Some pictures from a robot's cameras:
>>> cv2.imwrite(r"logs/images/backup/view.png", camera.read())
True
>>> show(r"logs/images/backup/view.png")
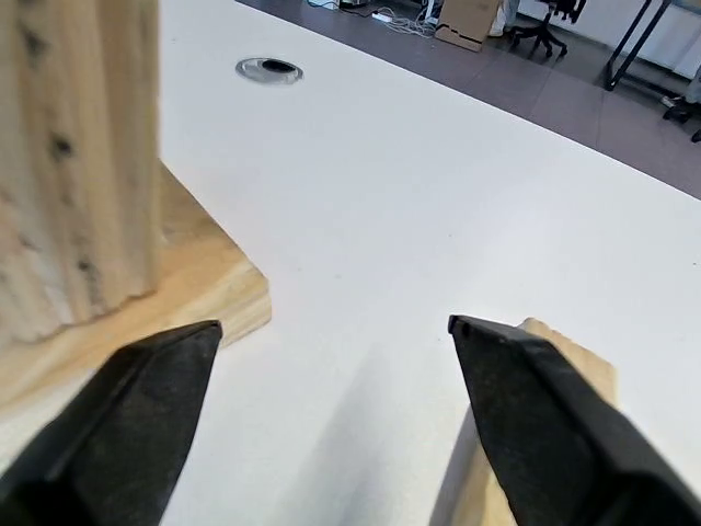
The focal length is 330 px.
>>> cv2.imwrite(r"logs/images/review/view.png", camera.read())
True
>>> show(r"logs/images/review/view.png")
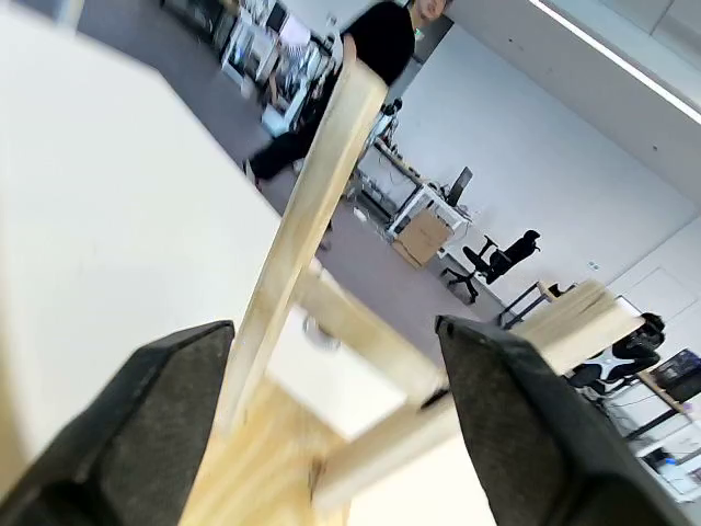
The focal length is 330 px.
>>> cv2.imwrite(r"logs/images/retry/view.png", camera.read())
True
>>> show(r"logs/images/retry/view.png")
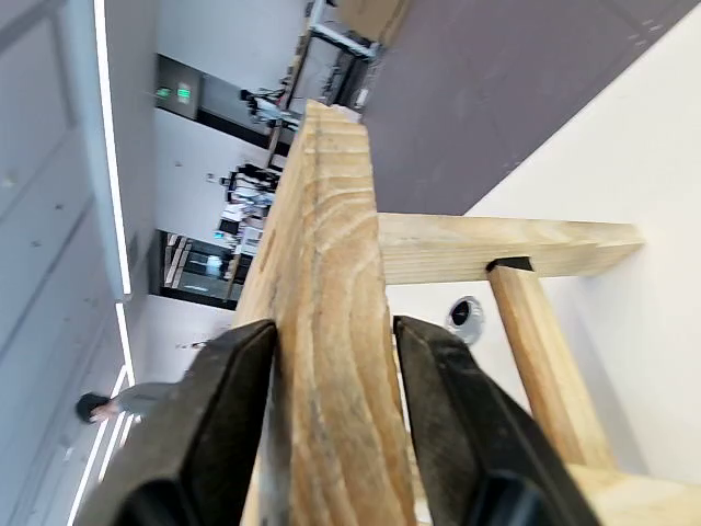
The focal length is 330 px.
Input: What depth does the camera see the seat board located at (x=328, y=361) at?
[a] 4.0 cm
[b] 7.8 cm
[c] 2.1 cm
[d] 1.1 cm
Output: [b] 7.8 cm
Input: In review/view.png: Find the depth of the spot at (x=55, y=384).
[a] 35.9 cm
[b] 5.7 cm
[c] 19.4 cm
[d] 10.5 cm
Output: [c] 19.4 cm
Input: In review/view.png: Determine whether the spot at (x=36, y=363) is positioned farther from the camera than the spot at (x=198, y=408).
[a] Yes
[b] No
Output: [a] Yes
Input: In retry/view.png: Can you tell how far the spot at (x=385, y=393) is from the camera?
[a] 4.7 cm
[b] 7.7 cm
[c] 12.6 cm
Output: [b] 7.7 cm
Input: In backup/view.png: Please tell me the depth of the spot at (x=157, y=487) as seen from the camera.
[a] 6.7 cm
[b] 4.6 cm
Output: [a] 6.7 cm
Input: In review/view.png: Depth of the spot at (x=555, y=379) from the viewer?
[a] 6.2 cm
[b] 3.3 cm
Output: [a] 6.2 cm
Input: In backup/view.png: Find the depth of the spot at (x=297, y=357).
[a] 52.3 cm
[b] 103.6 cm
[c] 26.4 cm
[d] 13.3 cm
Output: [d] 13.3 cm
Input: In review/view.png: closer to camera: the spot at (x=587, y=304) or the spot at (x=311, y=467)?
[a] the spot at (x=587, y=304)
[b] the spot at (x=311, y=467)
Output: [a] the spot at (x=587, y=304)
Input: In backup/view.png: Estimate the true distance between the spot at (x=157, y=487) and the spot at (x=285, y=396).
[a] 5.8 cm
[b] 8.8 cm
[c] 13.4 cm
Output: [a] 5.8 cm
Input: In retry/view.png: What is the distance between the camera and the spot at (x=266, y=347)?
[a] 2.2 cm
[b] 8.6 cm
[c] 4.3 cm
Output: [b] 8.6 cm
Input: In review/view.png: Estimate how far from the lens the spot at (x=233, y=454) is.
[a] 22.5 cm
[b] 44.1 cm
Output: [a] 22.5 cm
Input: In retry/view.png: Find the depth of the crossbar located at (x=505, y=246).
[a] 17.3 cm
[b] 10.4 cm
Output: [a] 17.3 cm
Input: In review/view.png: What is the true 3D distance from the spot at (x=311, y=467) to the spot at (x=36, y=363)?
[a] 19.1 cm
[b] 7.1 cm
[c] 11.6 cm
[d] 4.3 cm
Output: [a] 19.1 cm
